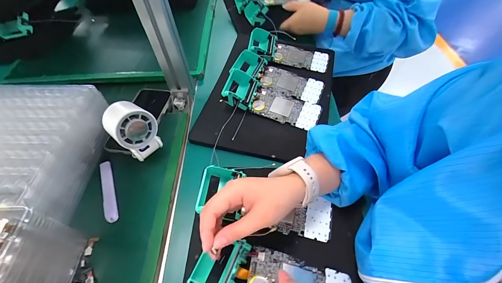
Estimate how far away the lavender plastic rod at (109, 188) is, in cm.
37.4
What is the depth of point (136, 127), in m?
0.354
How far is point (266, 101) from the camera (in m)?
0.440
